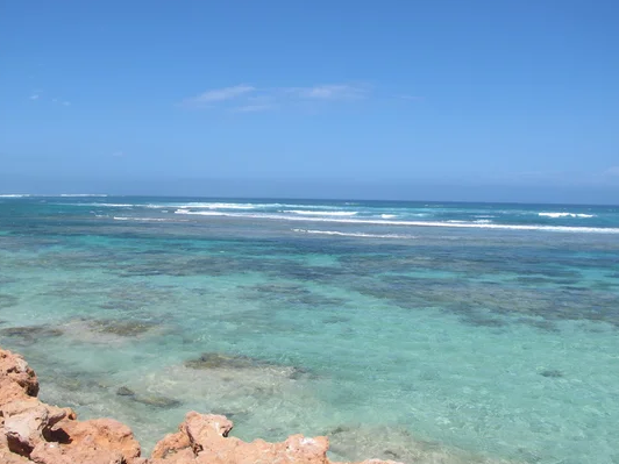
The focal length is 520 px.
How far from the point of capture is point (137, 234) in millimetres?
27681

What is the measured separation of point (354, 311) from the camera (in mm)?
10911

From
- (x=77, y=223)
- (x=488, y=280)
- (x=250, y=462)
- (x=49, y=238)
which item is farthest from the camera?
(x=77, y=223)

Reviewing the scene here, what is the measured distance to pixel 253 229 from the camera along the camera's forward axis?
32.8 m

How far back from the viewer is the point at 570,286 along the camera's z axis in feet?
46.9

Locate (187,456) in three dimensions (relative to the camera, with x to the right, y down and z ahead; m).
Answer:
(-0.86, 1.60, 3.69)

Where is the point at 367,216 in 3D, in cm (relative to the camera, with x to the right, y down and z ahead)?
(575, -150, 5255)

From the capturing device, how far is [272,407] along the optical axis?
19.8 ft

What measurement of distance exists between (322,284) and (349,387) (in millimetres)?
7193

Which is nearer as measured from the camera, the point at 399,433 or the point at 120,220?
the point at 399,433

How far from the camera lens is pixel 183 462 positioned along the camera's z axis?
3.55 m

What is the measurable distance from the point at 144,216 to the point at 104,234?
19.0 metres

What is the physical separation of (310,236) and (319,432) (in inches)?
901

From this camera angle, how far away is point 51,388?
6286mm

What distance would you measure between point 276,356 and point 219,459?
4.23 meters

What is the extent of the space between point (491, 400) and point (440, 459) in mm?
1767

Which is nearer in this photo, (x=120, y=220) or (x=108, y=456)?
(x=108, y=456)

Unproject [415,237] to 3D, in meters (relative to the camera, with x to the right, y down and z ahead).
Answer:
(5.82, 0.33, 28.79)

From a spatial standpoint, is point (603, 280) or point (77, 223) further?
point (77, 223)

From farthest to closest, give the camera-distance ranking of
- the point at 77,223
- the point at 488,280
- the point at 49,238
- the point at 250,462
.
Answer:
1. the point at 77,223
2. the point at 49,238
3. the point at 488,280
4. the point at 250,462

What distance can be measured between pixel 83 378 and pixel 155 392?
1095mm

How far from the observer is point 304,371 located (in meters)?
7.25

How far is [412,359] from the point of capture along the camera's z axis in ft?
26.0
